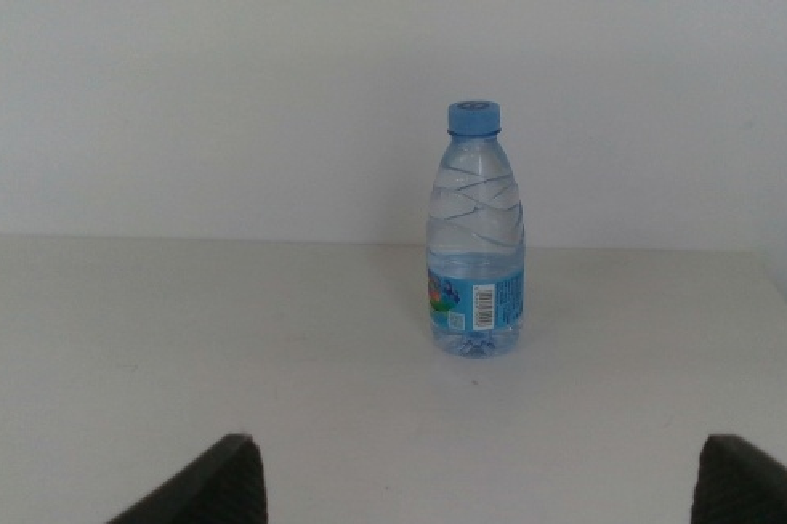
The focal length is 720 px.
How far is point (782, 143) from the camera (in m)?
0.600
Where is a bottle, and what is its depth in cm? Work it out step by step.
Pixel: (473, 223)
Edge pixels: (475, 101), (475, 356)
Size in pixels = 356 − 101 = 255 px
Physical size ≈ 16.7 cm
Distance = focal length × physical size / size in pixels = 720 × 16.7 / 255 = 47.2 cm
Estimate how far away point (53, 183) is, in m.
0.675
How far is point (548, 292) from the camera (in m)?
0.584
